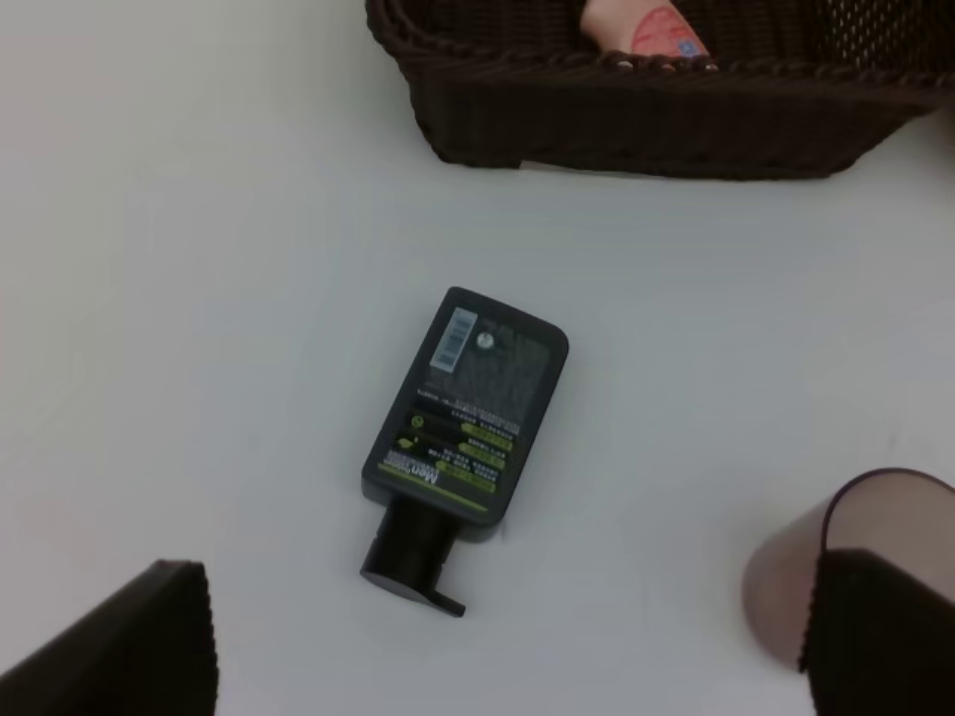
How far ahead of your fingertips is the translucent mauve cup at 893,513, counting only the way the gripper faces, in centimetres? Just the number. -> 20.3
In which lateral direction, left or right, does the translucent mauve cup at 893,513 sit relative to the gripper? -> right
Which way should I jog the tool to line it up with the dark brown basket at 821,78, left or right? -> right
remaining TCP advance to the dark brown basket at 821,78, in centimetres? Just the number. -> 32.4
